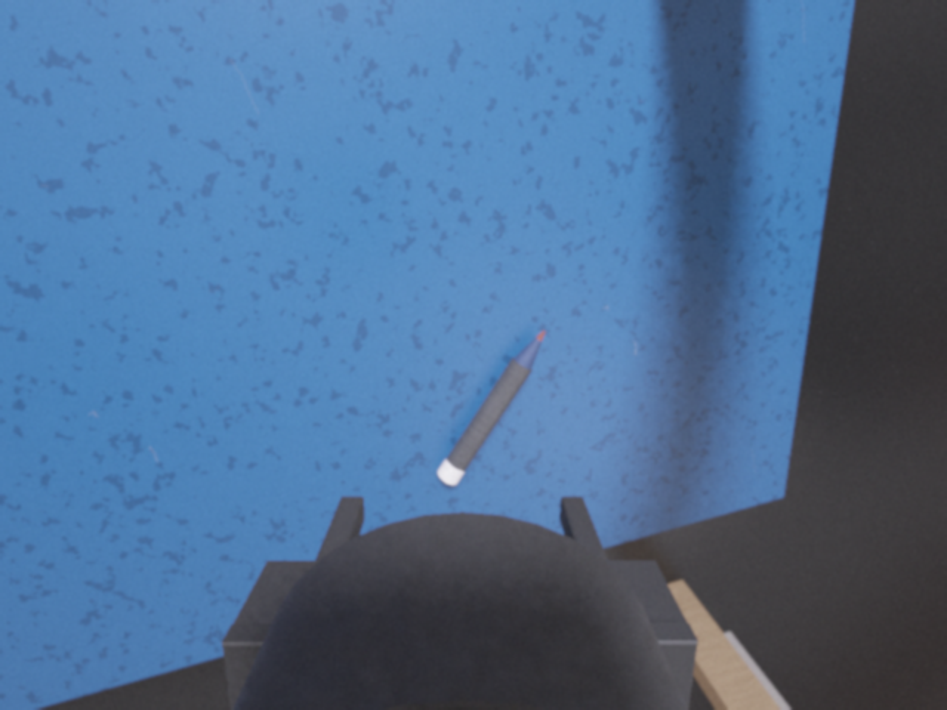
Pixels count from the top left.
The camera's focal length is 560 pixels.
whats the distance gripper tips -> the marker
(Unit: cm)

24.4 cm

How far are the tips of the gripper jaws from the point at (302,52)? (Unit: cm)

28.2 cm

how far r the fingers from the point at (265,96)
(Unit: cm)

27.5 cm

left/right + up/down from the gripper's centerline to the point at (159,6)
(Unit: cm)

16.2 cm left, 19.8 cm up

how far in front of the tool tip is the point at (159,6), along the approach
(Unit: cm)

17.9 cm

